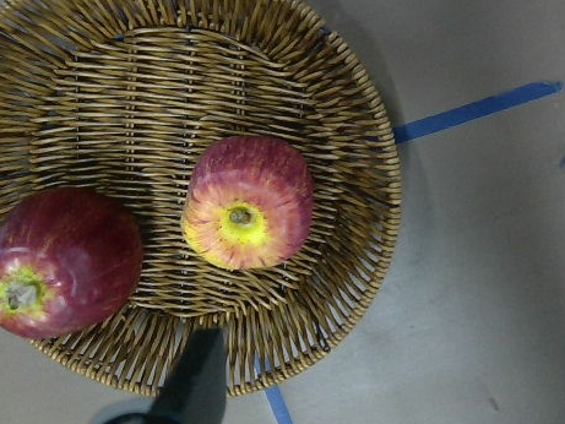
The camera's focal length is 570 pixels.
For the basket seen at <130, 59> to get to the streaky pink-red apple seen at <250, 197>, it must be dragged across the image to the right.
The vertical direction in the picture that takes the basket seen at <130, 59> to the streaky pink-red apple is down.
